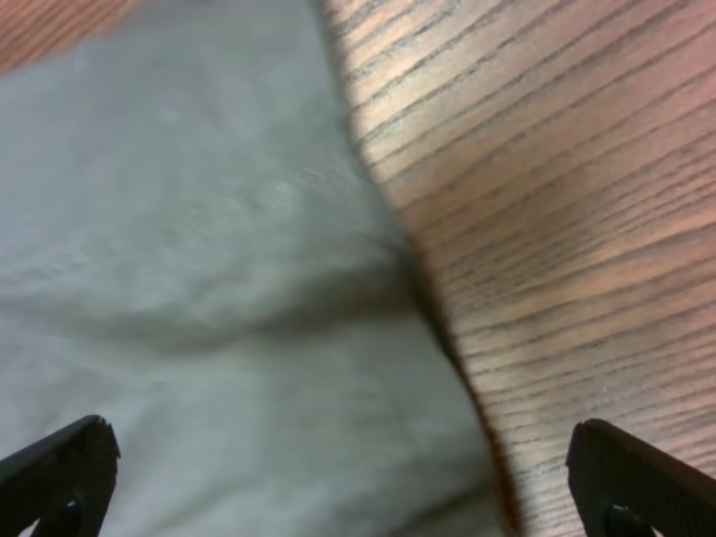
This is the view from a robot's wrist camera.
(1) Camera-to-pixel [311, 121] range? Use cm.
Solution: Maybe 18.2 cm.
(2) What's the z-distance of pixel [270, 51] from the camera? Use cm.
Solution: Roughly 17.8 cm.
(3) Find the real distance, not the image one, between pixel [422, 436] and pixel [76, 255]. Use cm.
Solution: Just about 17.4 cm.
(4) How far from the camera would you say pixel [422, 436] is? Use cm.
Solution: Estimated at 20.9 cm.
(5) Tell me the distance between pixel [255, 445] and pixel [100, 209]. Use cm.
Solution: I'd say 12.8 cm.
